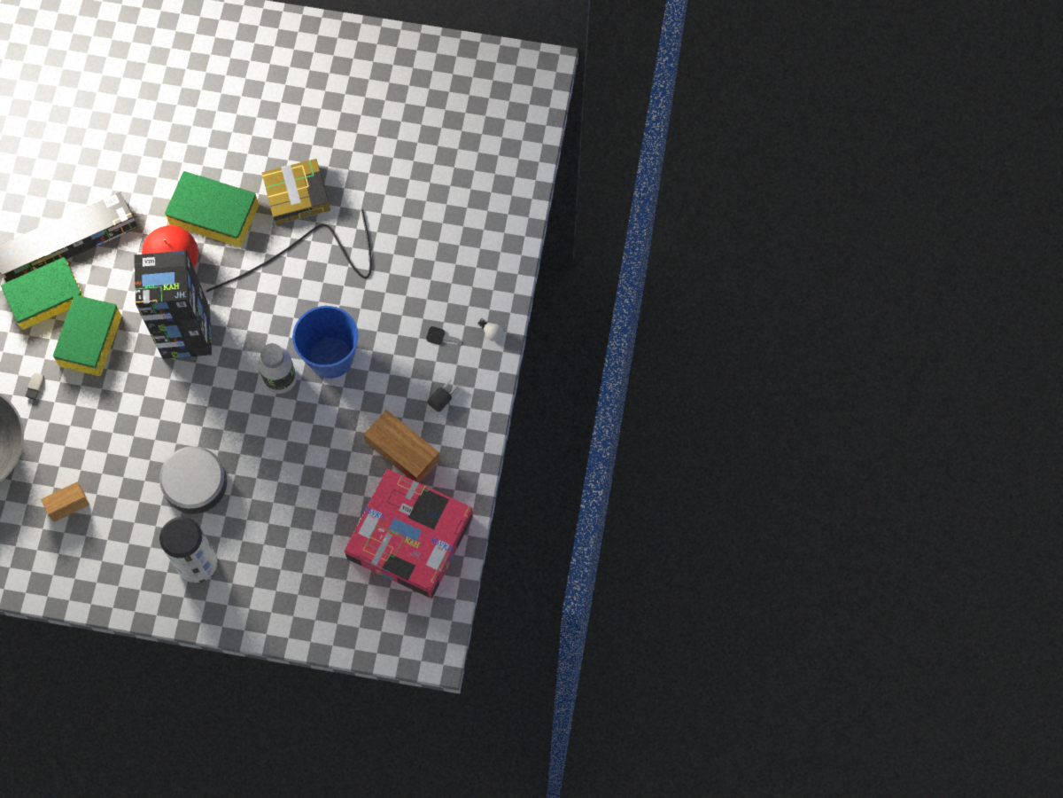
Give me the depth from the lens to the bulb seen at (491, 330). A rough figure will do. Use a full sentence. The camera sees the bulb seen at (491, 330) at a depth of 2.6m.
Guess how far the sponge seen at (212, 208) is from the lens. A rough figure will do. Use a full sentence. In camera coordinates, the sponge seen at (212, 208) has a depth of 2.6m.
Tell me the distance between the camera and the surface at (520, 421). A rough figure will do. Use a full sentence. In camera coordinates, the surface at (520, 421) has a depth of 3.4m.
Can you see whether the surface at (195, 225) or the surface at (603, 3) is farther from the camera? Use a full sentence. Measured from the camera, the farther of the surface at (195, 225) and the surface at (603, 3) is the surface at (603, 3).
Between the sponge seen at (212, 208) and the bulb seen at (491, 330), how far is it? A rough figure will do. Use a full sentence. distance from the bulb seen at (491, 330) to the sponge seen at (212, 208) is roughly 0.4m
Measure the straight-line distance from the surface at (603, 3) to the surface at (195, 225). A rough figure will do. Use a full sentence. Going straight from the surface at (603, 3) to the surface at (195, 225) covers 1.3m.
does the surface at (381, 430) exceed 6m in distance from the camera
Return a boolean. False
